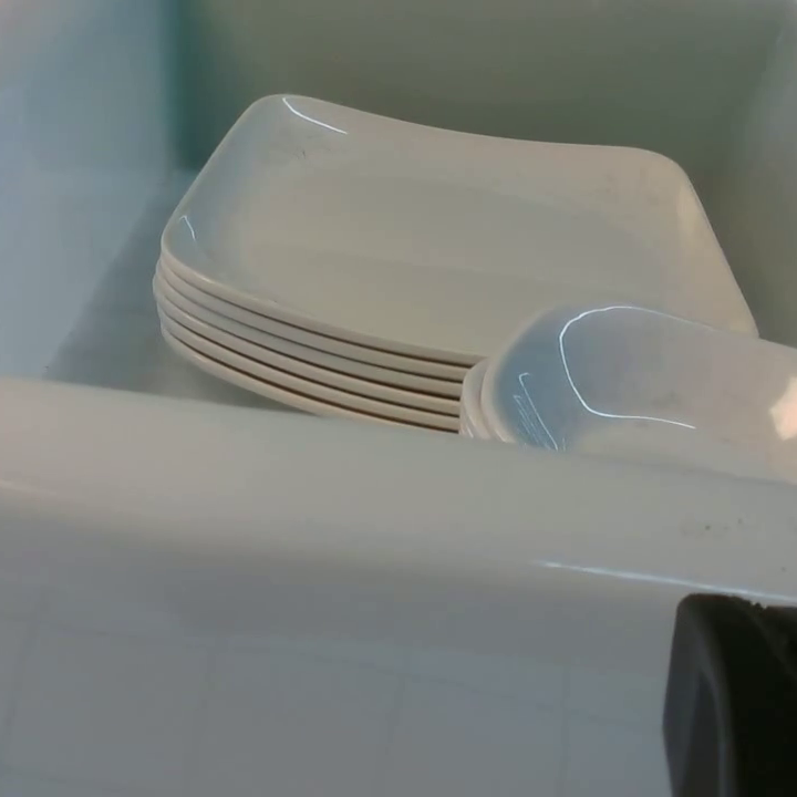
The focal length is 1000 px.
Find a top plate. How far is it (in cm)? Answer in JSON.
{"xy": [399, 234], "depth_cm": 46.7}
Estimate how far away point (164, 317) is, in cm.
37.4
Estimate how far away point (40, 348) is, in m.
0.403
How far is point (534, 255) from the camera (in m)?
0.468
